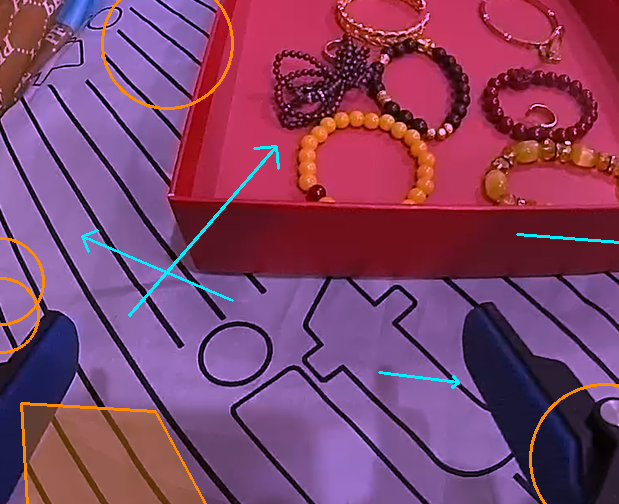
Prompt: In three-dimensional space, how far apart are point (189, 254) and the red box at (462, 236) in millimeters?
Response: ~105 millimetres

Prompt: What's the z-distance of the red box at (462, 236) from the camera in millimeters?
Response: ~164 millimetres

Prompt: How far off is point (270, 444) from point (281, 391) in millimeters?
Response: ~19 millimetres

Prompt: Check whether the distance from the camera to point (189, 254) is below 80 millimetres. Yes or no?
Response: No

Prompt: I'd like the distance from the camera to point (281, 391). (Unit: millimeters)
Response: ~172 millimetres

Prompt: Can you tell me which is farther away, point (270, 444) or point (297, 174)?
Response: Point (297, 174)

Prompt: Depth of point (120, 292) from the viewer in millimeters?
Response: ~188 millimetres

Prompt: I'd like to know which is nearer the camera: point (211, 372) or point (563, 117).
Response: Point (211, 372)

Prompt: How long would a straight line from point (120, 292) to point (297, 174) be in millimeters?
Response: ~89 millimetres

